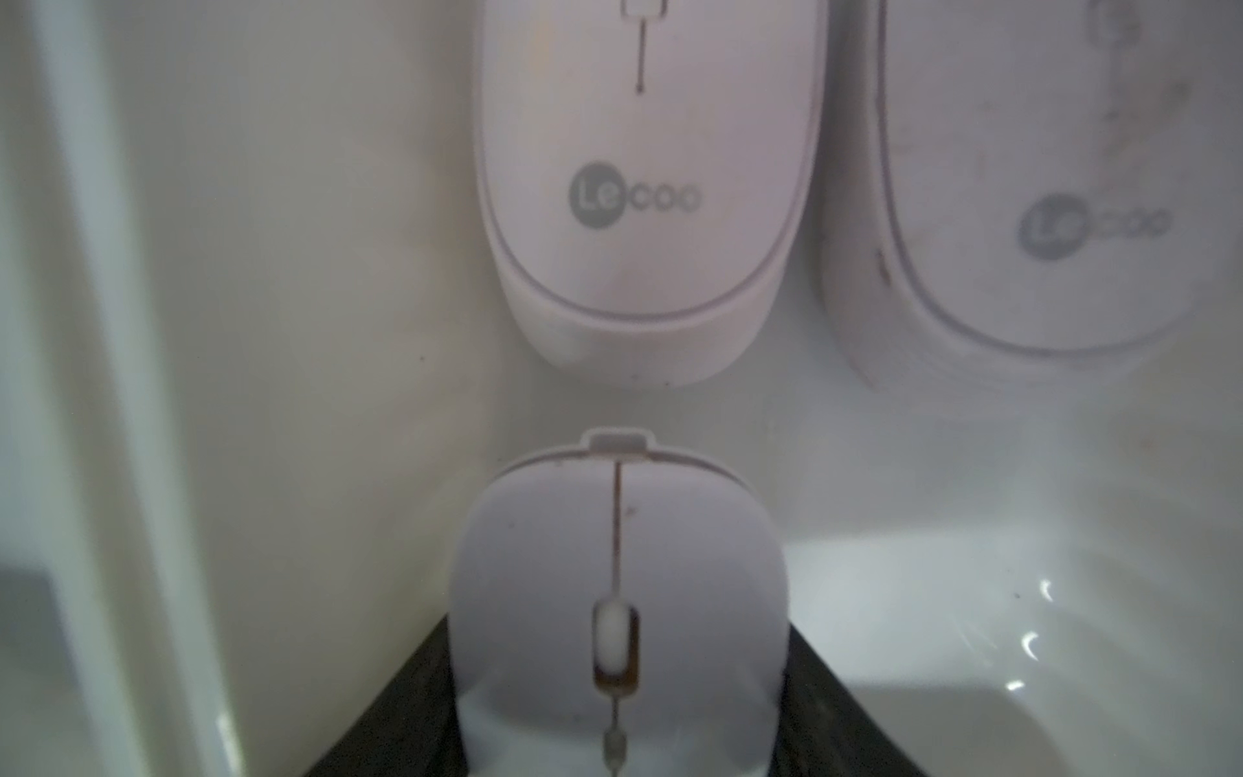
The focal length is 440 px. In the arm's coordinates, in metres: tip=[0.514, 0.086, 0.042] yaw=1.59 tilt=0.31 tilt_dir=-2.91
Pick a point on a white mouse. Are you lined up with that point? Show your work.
White mouse: at (616, 572)
Going straight down, the gripper lands at: (619, 630)
Error right in the picture ~ 0.002 m
Error up in the picture ~ 0.028 m
Picture right, in the arm's axes = (cos(yaw), sin(yaw)) = (cos(1.59), sin(1.59)) = (-0.019, 1.000)
Picture up, in the arm's axes = (-sin(yaw), cos(yaw)) = (-1.000, -0.019)
Move = error right * picture right + error up * picture up = 0.002 * (-0.019, 1.000) + 0.028 * (-1.000, -0.019) = (-0.028, 0.001) m
New position = tip + move = (0.514, 0.086) + (-0.028, 0.001) = (0.486, 0.087) m
Distance to move = sqrt((-0.028)**2 + 0.001**2) = 0.028 m
Lined up (within 0.02 m)? 0.028 >= 0.02, so no
